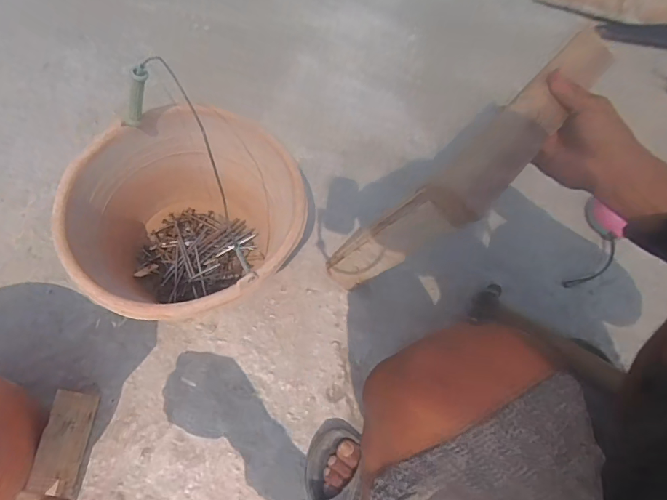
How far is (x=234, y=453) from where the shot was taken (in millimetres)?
578

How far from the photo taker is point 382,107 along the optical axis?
0.876 m

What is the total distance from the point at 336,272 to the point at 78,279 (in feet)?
1.188

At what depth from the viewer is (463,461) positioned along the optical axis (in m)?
0.207

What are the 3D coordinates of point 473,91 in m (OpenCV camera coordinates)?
(0.285, -0.327, 0.916)

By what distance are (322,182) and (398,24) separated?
0.486 metres

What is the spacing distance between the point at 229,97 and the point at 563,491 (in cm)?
80.8

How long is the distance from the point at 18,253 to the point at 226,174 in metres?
0.362

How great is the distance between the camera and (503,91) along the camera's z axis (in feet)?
3.040

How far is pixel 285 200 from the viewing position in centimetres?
55.9

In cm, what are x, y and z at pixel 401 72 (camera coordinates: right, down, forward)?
(13.8, -36.7, 90.4)

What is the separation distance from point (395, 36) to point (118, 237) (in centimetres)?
74.8

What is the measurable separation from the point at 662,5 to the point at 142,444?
5.244ft

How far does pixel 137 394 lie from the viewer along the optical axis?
587mm

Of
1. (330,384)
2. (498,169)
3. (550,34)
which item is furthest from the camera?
(550,34)

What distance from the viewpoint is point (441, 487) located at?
218mm

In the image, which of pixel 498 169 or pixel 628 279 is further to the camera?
pixel 628 279

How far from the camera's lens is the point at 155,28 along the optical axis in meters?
0.826

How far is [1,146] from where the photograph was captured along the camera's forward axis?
722 millimetres

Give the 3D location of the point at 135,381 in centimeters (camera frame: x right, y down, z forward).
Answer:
(-28.6, 18.9, 59.4)

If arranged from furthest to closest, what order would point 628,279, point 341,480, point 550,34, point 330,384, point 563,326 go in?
1. point 550,34
2. point 628,279
3. point 563,326
4. point 330,384
5. point 341,480

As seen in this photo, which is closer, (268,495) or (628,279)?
(268,495)

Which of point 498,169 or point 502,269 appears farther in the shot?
point 502,269
